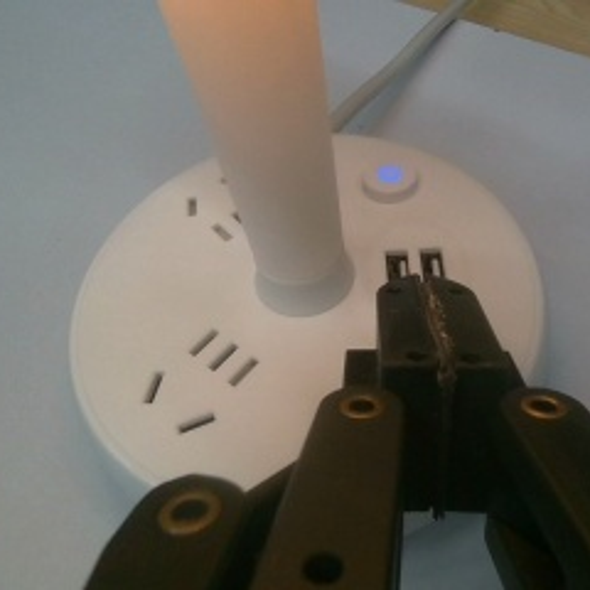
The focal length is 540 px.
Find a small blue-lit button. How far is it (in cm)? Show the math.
Location: (389, 180)
Edges: (362, 183), (416, 183)
Apparent span = 416 - 362 = 54 px
Actual span ~ 1.5 cm
Depth = focal length * actual span / apparent span = 540 * 1.5 / 54 = 15.0 cm
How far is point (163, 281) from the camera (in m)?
0.13
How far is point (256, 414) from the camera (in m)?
0.11
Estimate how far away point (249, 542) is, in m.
0.06
